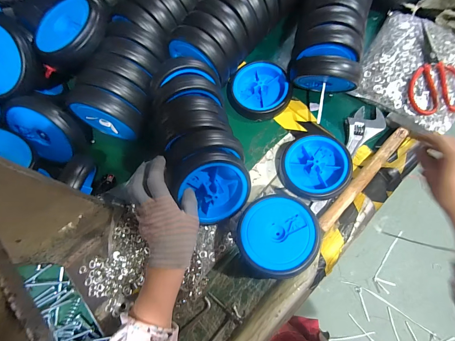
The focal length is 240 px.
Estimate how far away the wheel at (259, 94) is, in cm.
52.7
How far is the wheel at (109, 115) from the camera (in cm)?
44.8
